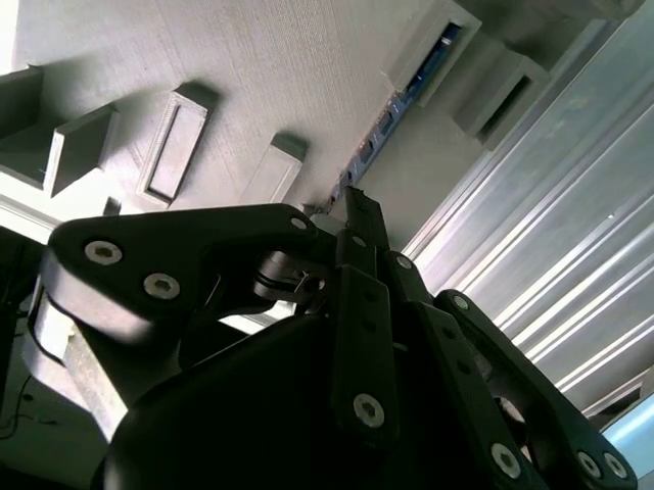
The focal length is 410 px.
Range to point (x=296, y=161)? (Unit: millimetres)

186 millimetres.

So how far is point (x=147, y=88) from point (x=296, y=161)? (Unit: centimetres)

7.5 centimetres.

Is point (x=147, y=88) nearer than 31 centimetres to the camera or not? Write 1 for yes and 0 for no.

1

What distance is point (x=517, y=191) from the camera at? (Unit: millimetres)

209 millimetres.

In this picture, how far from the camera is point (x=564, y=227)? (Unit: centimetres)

21.9 centimetres.

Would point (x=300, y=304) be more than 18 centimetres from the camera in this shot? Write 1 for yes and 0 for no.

0

